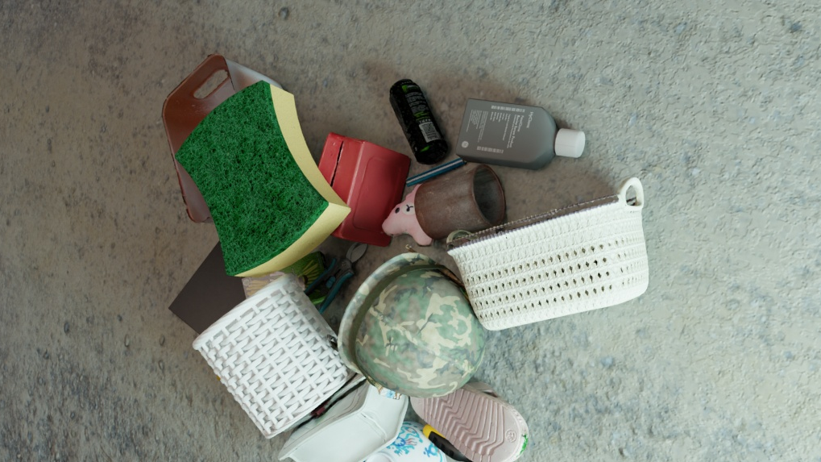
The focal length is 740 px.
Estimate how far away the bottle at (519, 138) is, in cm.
103.5
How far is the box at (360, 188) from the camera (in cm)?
115.8
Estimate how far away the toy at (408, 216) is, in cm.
113.9
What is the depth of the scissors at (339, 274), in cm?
122.5
